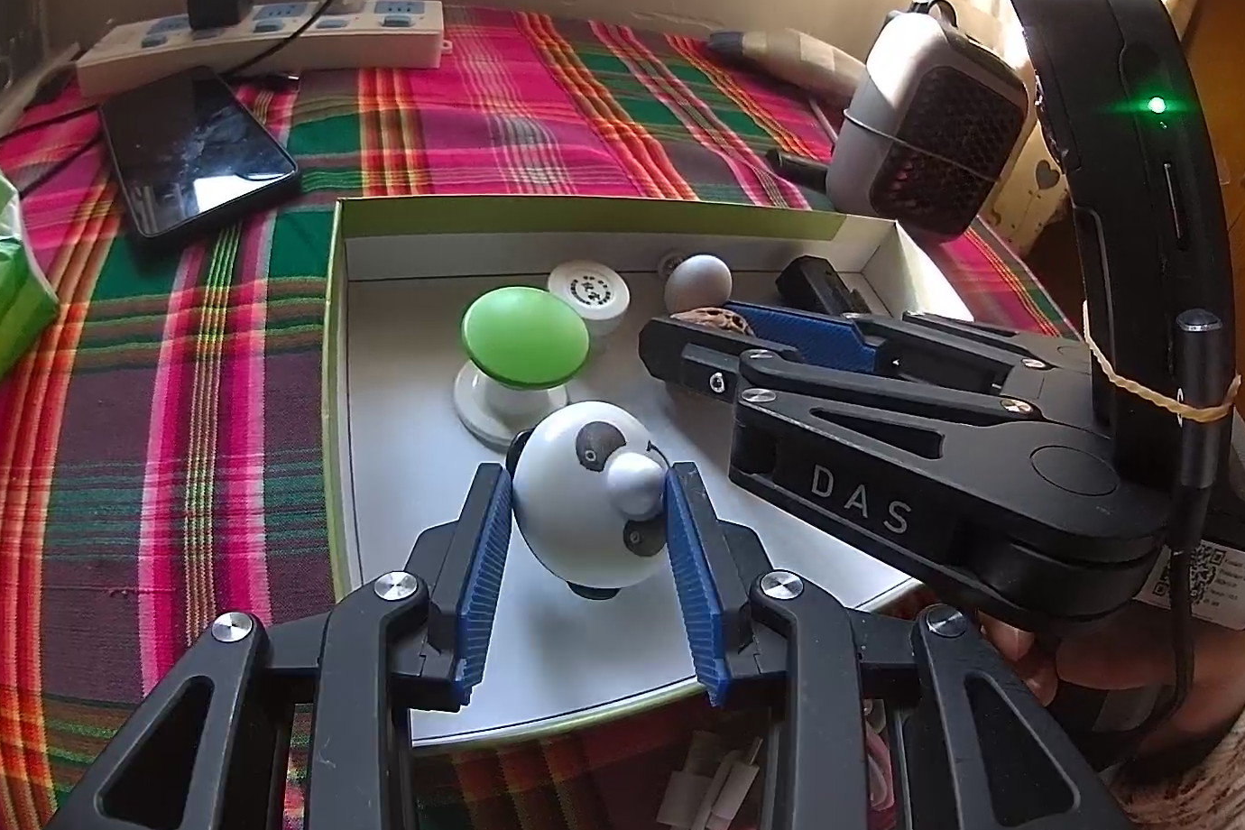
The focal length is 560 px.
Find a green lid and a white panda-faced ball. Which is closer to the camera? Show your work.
Green lid: pixel (523, 337), depth ≈ 13.9 cm
White panda-faced ball: pixel (588, 475), depth ≈ 11.7 cm
Depths: 11.7 < 13.9
Closer to the camera: white panda-faced ball
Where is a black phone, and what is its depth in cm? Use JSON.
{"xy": [192, 162], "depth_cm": 18.7}
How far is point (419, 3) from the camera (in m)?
0.32
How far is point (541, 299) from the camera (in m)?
0.15
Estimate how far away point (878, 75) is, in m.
0.24
